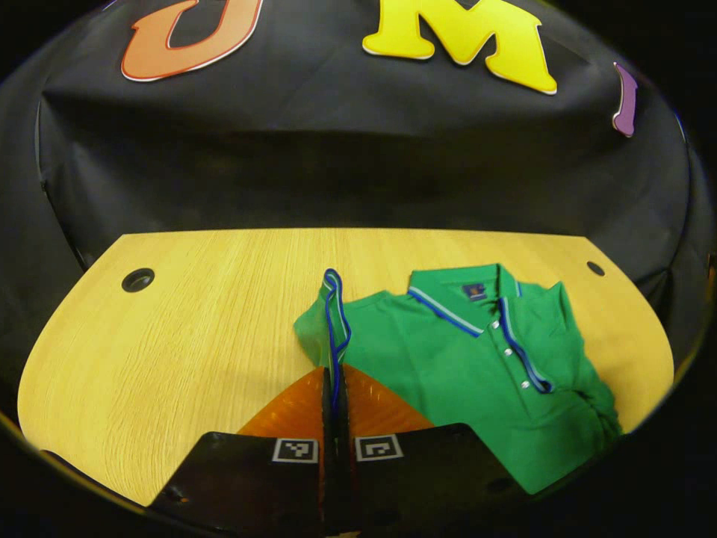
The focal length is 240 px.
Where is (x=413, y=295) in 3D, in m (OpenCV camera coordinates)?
(0.059, 0.032, 0.249)

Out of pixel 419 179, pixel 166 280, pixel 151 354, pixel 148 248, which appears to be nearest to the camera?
pixel 151 354

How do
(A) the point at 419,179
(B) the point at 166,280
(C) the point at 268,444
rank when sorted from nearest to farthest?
(C) the point at 268,444, (B) the point at 166,280, (A) the point at 419,179

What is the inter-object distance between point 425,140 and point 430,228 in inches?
6.91

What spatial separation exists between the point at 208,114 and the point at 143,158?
0.145m

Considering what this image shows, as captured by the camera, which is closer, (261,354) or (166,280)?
(261,354)

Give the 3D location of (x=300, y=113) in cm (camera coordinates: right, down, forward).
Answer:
(-7.1, -24.5, 26.0)

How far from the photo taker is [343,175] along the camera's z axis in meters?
0.334

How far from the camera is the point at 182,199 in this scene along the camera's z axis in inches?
11.87

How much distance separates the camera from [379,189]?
0.357 metres

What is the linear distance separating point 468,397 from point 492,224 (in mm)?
386

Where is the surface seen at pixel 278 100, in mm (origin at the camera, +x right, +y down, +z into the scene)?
(-99, -266, 239)

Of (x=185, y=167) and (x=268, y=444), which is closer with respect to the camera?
(x=268, y=444)

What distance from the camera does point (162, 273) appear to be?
217 mm

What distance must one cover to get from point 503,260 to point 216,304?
395mm

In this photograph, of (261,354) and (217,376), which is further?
(261,354)

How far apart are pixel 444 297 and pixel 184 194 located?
41.5cm

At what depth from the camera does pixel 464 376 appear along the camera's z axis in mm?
178

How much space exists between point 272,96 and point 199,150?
5.60 inches

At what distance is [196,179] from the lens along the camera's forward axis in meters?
0.288

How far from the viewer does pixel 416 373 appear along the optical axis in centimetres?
18.1

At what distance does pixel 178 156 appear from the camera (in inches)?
9.98

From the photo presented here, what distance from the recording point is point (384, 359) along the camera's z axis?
18.8 cm
